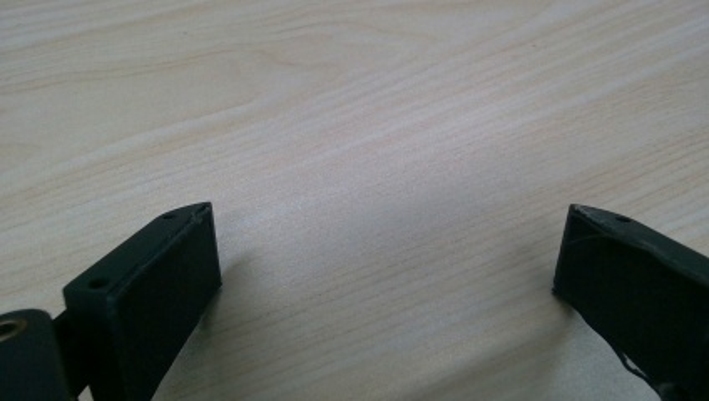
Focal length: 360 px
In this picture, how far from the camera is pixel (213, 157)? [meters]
~0.12 meters.

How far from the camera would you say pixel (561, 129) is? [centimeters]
~12 centimeters.

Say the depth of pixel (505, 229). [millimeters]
~108 millimeters.

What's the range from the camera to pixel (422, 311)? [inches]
~4 inches.

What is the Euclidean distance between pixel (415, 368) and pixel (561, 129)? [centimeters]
~9 centimeters.

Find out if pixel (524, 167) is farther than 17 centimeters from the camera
No.

